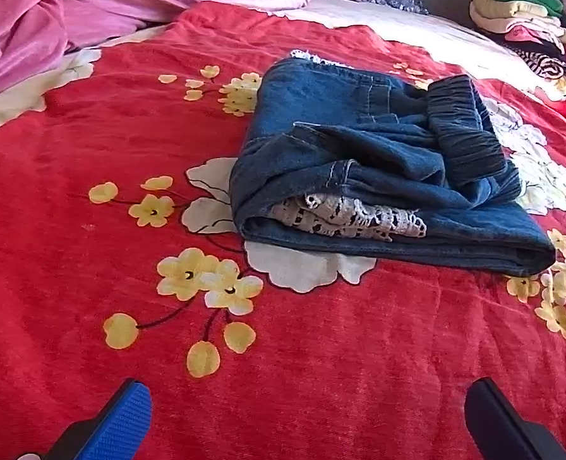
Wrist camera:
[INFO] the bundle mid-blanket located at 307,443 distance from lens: 0.126 m
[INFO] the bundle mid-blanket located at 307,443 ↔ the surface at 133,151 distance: 0.203 m
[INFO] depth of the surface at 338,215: 0.178 m
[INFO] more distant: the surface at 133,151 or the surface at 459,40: The surface at 459,40
